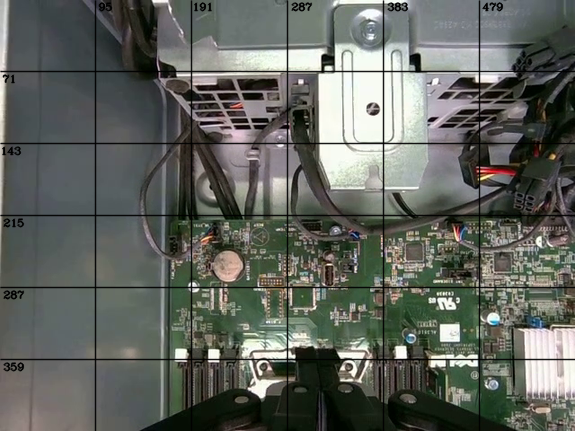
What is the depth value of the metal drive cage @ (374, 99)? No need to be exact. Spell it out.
sixteen centimetres

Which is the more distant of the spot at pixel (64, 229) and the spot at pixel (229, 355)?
the spot at pixel (229, 355)

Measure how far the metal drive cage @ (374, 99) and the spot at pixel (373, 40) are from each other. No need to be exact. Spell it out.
three centimetres

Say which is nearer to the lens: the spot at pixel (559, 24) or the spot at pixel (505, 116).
the spot at pixel (559, 24)

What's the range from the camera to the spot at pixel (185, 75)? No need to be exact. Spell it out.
sixteen centimetres

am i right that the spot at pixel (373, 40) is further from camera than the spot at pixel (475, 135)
nope

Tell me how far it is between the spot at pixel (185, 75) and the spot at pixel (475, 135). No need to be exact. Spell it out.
seventeen centimetres

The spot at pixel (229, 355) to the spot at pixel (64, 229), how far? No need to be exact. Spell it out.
thirteen centimetres

